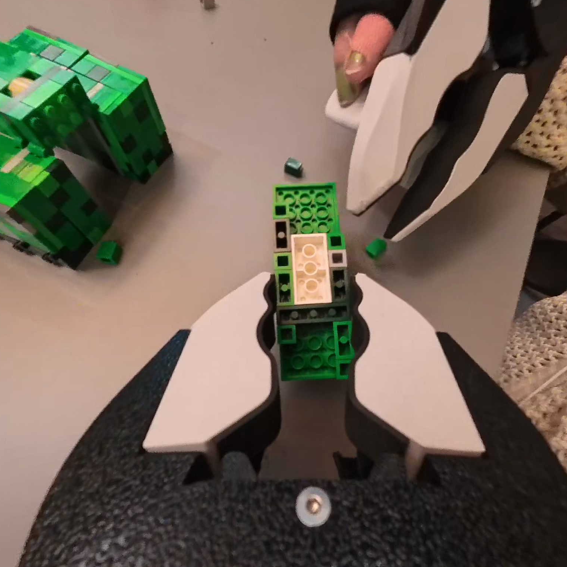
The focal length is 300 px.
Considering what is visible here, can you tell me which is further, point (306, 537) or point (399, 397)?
point (399, 397)

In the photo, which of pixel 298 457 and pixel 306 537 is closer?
pixel 306 537

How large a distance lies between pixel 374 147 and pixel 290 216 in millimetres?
49

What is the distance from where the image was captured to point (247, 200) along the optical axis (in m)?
0.201

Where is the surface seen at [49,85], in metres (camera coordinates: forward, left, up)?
(0.138, 0.095, 0.081)

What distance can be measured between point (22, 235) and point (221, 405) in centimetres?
14.1

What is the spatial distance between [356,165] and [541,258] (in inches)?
14.07

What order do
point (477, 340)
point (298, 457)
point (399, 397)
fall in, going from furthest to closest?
point (477, 340)
point (298, 457)
point (399, 397)

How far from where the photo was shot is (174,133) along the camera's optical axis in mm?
219

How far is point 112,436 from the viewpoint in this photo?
66 mm

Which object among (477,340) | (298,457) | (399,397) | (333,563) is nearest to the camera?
(333,563)

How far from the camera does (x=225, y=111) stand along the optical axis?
23.1 centimetres

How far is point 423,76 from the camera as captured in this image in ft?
0.353

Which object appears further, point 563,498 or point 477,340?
point 477,340

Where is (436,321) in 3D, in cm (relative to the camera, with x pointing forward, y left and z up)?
(17.5, -9.5, -2.4)

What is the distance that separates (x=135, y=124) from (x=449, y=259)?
204 mm

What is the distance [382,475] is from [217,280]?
5.55 inches

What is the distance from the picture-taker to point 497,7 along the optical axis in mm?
122

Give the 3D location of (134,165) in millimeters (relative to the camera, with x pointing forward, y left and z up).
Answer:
(186, 84, 68)

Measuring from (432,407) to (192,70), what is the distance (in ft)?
0.921

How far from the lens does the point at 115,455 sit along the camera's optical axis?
0.203 ft

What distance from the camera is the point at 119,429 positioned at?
67 mm

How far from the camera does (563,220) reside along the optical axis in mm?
1171
